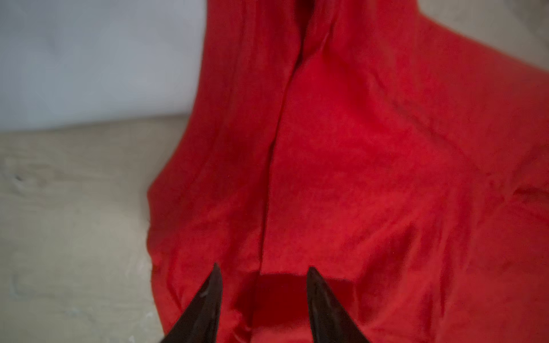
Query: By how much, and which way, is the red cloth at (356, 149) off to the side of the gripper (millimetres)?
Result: Right: 68 millimetres.
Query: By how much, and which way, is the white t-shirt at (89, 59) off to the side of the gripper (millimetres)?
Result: Left: 86 millimetres.
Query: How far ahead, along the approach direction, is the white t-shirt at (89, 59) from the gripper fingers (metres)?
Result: 0.05 metres.
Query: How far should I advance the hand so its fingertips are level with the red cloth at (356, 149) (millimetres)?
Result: 65 millimetres.
